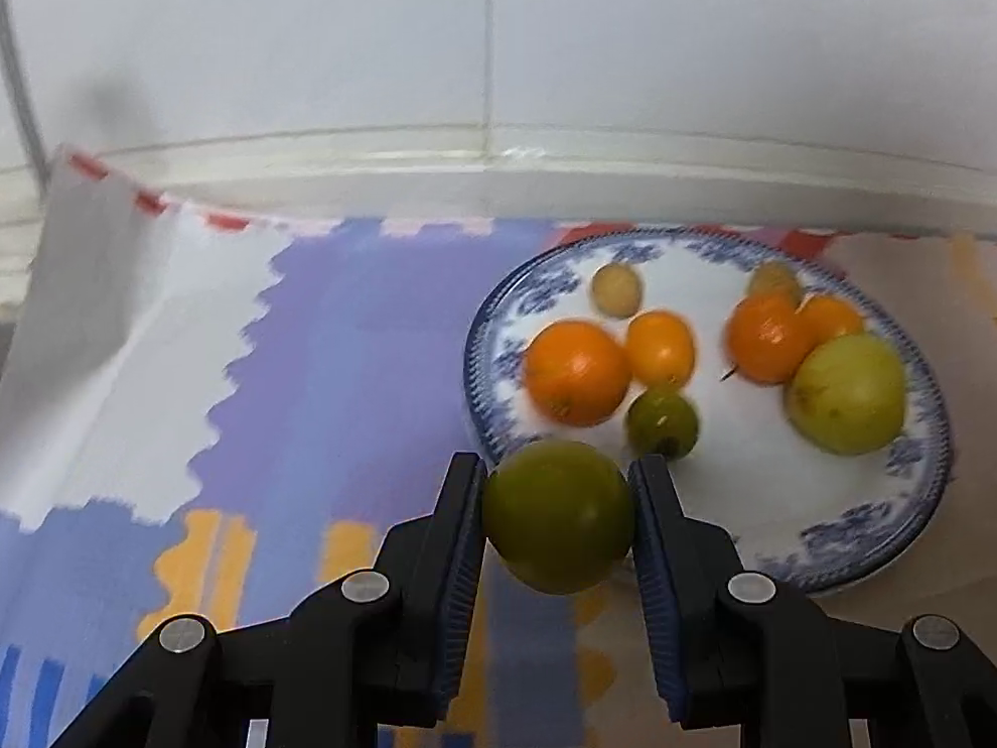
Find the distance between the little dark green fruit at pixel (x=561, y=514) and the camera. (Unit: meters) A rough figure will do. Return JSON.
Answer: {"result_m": 0.10}
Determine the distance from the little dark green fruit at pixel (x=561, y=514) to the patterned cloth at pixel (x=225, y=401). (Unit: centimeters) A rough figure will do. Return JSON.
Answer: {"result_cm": 21}
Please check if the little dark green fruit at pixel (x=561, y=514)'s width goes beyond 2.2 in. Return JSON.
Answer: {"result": false}
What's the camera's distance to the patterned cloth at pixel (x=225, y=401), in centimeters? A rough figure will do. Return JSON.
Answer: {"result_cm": 24}
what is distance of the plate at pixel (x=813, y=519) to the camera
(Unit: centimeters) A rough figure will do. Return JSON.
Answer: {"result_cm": 21}
